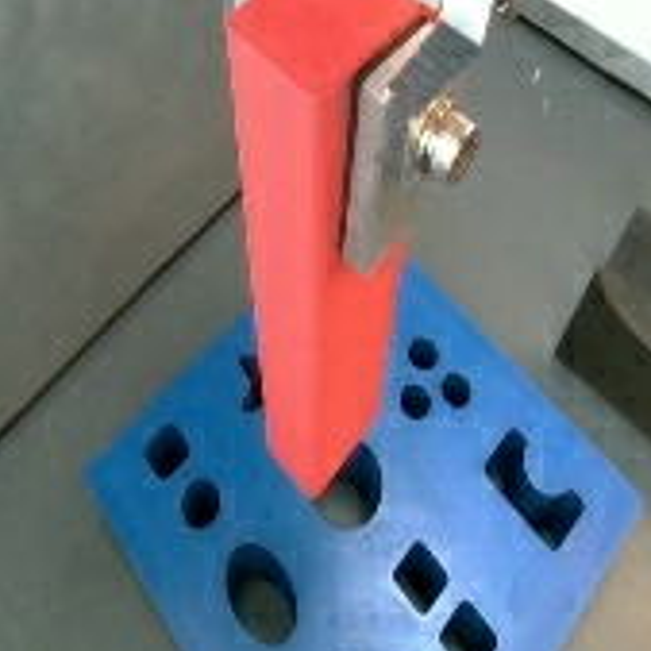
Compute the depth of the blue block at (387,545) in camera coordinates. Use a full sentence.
Relative to the camera, the blue block at (387,545) sits at a depth of 33.1 centimetres.

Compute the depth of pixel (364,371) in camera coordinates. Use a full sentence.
Relative to the camera, pixel (364,371) sits at a depth of 20.7 centimetres.

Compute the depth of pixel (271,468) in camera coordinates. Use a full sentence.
Relative to the camera, pixel (271,468) sits at a depth of 34.6 centimetres.

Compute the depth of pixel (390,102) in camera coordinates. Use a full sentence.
Relative to the camera, pixel (390,102) sits at a depth of 11.3 centimetres.

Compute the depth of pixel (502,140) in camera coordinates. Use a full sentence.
Relative to the camera, pixel (502,140) sits at a depth of 53.3 centimetres.

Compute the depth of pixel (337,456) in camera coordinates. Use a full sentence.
Relative to the camera, pixel (337,456) sits at a depth of 23.5 centimetres.

